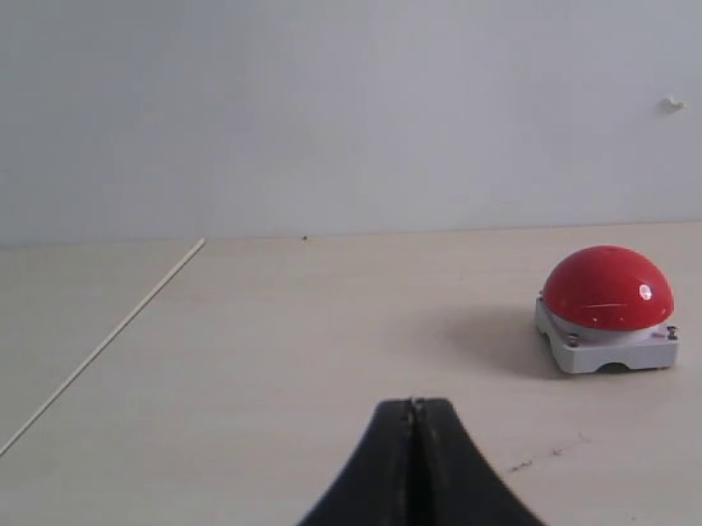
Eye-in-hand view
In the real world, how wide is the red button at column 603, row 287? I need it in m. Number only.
0.087
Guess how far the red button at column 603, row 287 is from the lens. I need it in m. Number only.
0.444
